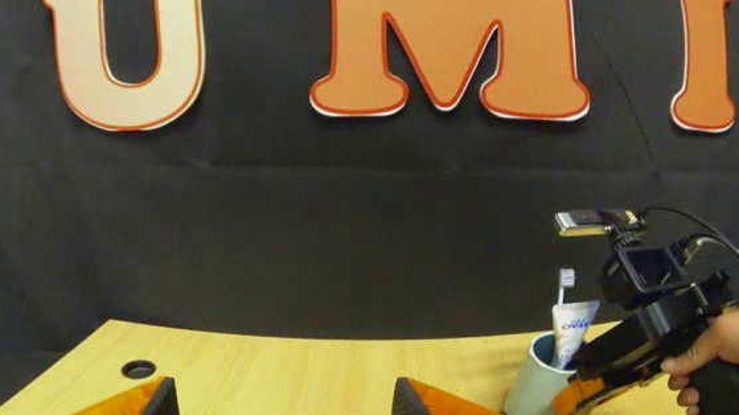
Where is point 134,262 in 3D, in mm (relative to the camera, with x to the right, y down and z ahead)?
(-374, 104, 598)

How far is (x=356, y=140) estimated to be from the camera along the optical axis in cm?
54.6

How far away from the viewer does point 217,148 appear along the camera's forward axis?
54.4cm

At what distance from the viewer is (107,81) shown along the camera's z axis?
50.6 centimetres

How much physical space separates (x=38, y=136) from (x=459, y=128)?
0.654 meters

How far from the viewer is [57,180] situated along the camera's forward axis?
55.0 centimetres

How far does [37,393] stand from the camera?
0.411m

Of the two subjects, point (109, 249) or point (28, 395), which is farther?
point (109, 249)

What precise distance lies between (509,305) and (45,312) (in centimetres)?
84.3

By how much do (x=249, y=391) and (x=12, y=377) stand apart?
0.616m

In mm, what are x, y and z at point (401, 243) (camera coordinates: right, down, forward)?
(46, 58, 595)

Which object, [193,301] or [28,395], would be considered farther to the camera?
[193,301]

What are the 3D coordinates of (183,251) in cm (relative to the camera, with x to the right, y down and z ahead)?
(-28.0, 7.9, 59.4)

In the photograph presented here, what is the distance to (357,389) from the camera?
21.29 inches

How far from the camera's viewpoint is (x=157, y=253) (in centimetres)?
59.4

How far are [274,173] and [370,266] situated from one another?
0.203 meters

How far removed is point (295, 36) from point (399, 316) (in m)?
0.483

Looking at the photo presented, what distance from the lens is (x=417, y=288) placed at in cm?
62.0

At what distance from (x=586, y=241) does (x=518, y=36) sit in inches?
13.85

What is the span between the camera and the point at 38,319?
0.617 metres
